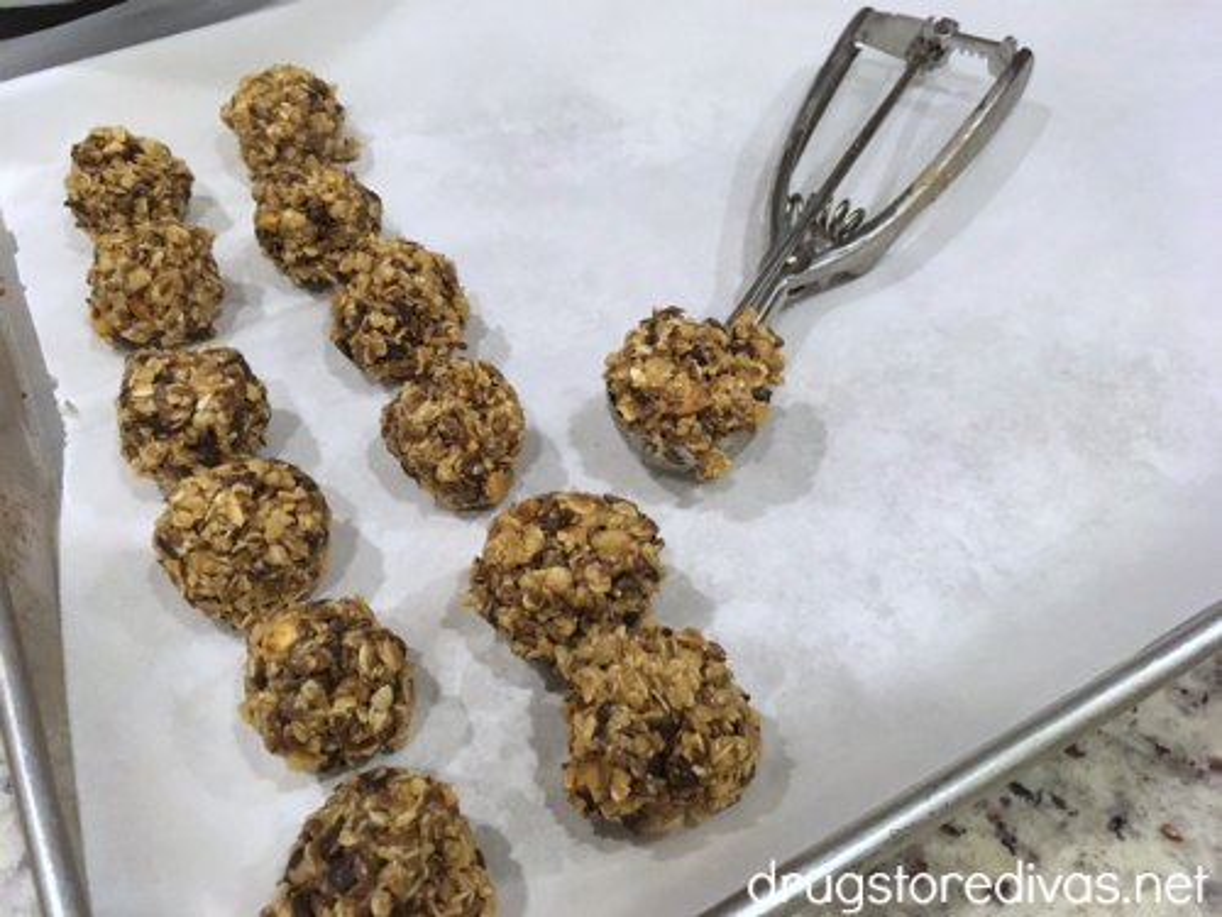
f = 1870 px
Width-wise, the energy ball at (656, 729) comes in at 4.2 centimetres.
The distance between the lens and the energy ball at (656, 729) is 40.8 centimetres.
